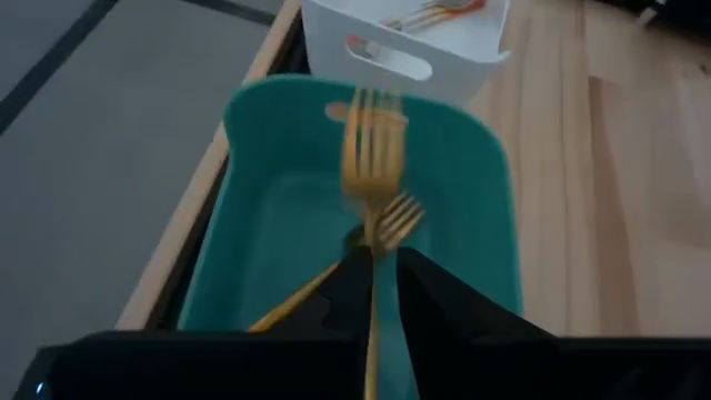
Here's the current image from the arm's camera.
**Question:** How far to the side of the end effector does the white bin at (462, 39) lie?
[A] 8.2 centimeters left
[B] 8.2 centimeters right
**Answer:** B

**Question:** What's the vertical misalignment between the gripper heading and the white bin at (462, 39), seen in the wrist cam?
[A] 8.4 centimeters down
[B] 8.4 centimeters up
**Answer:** B

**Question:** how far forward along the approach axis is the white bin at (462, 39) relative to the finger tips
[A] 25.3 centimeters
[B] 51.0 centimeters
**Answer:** A

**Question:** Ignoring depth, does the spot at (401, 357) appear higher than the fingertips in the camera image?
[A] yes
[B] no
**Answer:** B

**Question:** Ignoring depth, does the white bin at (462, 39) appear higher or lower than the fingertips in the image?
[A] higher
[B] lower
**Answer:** A

